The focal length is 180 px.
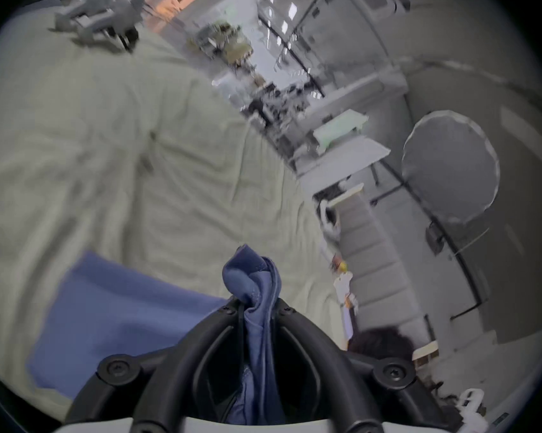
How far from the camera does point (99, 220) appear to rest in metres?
0.13

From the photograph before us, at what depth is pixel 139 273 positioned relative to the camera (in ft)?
0.48

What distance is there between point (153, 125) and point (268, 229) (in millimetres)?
352

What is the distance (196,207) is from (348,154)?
3.27 meters

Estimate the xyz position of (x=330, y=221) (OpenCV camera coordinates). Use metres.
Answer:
(0.363, 0.030, 1.064)

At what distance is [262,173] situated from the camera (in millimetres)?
632

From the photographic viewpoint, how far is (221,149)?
0.45 metres

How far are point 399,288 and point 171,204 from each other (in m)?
0.98

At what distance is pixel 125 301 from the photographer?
121mm

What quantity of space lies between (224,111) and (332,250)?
3.025 feet

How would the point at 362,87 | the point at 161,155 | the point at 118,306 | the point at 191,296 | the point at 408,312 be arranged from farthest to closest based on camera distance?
1. the point at 362,87
2. the point at 408,312
3. the point at 161,155
4. the point at 191,296
5. the point at 118,306

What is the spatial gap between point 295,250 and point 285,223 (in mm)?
92

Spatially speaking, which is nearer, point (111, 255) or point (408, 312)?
point (111, 255)

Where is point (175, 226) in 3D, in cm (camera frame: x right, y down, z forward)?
(-12.7, 1.3, 21.9)

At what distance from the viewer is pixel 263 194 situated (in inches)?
21.32

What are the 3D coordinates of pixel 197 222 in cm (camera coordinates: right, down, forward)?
(-11.1, 0.8, 25.9)

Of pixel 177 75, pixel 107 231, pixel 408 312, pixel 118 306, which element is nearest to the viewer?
pixel 118 306

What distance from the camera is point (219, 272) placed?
0.25 metres

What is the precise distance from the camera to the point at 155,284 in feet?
0.52

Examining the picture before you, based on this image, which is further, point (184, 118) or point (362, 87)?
point (362, 87)

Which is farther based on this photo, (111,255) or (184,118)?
(184,118)

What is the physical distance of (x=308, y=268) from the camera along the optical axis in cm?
57.8

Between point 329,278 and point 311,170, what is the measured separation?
2.98 meters
